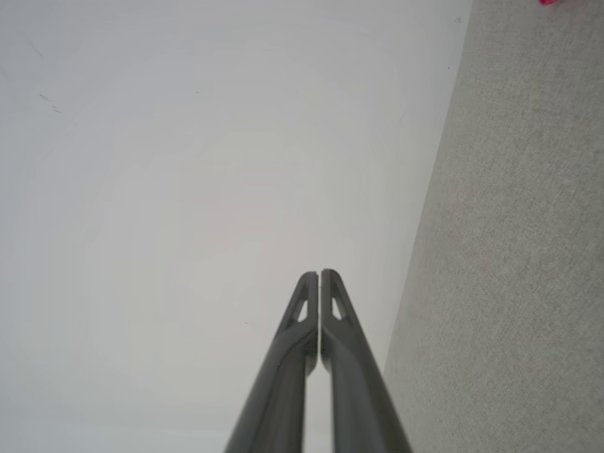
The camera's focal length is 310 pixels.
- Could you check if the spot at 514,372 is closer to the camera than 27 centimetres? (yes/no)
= yes
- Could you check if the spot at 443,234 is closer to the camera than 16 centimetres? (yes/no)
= no
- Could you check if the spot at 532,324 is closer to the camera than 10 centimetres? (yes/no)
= no
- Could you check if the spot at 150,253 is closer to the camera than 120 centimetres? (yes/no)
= yes
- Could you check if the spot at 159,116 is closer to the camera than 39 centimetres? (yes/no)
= no
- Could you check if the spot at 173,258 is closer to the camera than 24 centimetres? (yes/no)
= no
